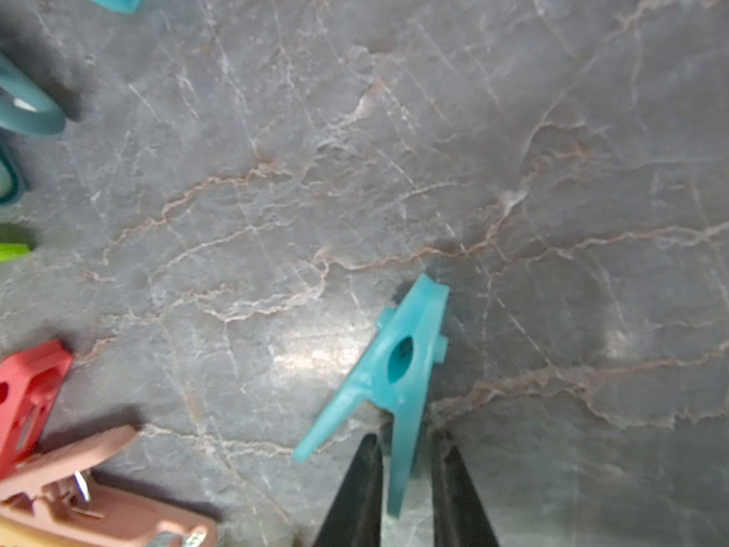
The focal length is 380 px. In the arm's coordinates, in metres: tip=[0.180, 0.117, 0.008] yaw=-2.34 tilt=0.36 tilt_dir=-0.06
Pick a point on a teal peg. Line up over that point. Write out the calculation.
Teal peg: pixel (398, 359)
Spot straight below the gripper: (401, 458)
Gap right in the picture: about 0.000 m
Gap up in the picture: about 0.026 m
Picture right, in the arm's axes = (cos(yaw), sin(yaw)) = (cos(-2.34), sin(-2.34)) = (-0.696, -0.718)
Picture up, in the arm's axes = (-sin(yaw), cos(yaw)) = (0.718, -0.696)
Move = gap right * picture right + gap up * picture up = 0.000 * (-0.696, -0.718) + 0.026 * (0.718, -0.696) = (0.019, -0.018) m
New position = tip + move = (0.180, 0.117) + (0.019, -0.018) = (0.199, 0.099) m
Length of the move = sqrt(0.019^2 + (-0.018)^2) = 0.026 m
Lined up before the move (within 0.02 m)? 0.026 >= 0.02, so no
